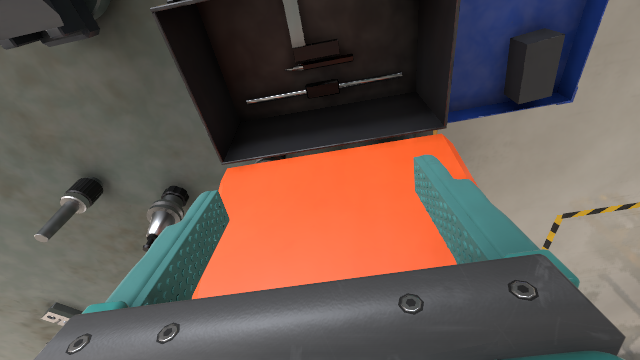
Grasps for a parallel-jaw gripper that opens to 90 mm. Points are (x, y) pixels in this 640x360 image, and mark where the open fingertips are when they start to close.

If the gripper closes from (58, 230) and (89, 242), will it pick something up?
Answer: No

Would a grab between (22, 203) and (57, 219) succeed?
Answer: No

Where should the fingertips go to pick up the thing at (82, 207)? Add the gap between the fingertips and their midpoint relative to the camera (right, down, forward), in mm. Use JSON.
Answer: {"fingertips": [[37, 216], [71, 228]], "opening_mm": 50, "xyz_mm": [-457, 74, 495]}

